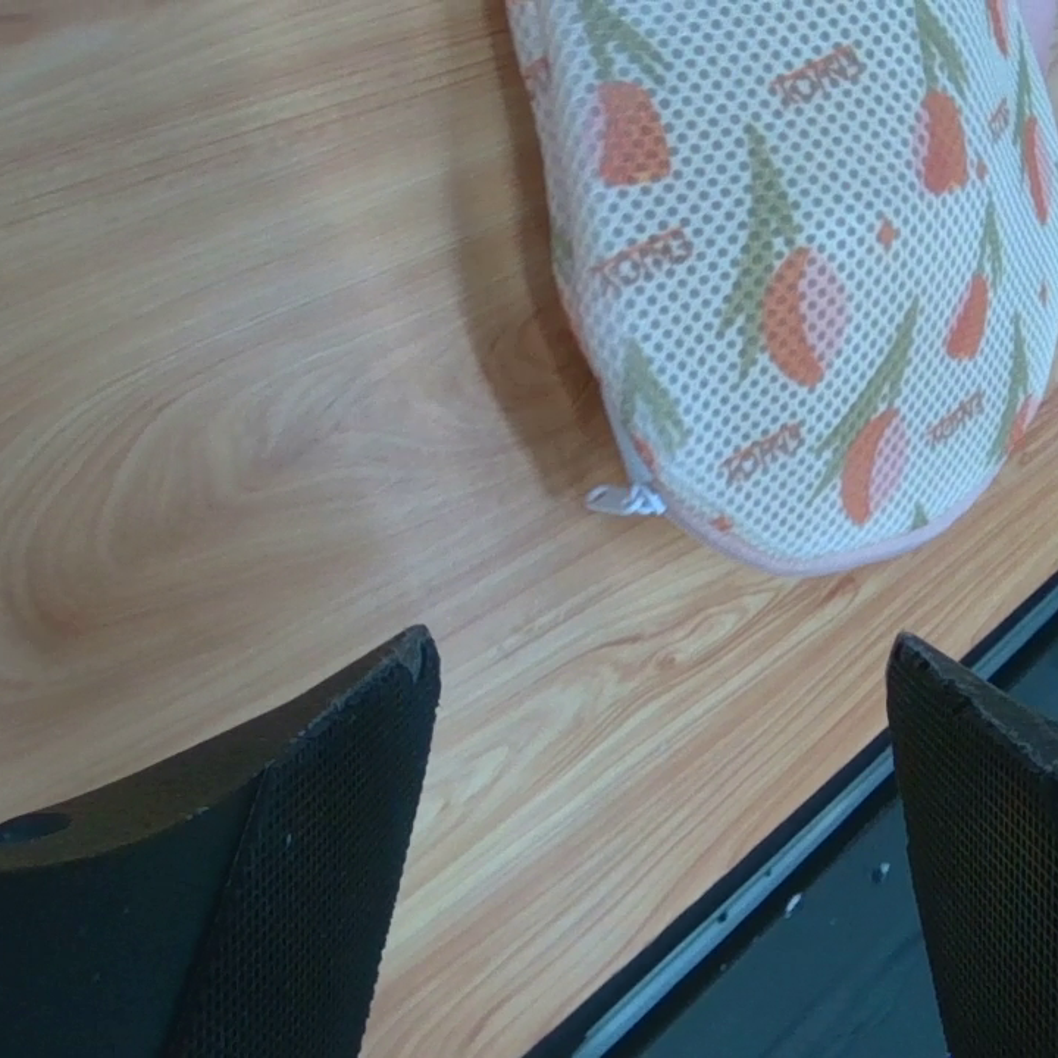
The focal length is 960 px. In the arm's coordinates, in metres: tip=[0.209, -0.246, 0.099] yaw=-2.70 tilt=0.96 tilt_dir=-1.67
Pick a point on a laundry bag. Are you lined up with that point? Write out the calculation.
Laundry bag: at (803, 144)
Going straight down, the gripper lands at: (427, 588)
Error right in the picture ≈ 0.060 m
Error up in the picture ≈ 0.098 m
Picture right, in the arm's axes = (cos(yaw), sin(yaw)) = (cos(-2.70), sin(-2.70)) = (-0.904, -0.427)
Picture up, in the arm's axes = (-sin(yaw), cos(yaw)) = (0.427, -0.904)
Move = error right · picture right + error up · picture up = 0.060 · (-0.904, -0.427) + 0.098 · (0.427, -0.904) = (-0.012, -0.114) m
New position = tip + move = (0.209, -0.246) + (-0.012, -0.114) = (0.197, -0.360) m
Distance to move = √((-0.012)² + (-0.114)²) = 0.115 m
Lined up (within 0.02 m)? 0.115 ≥ 0.02, so no
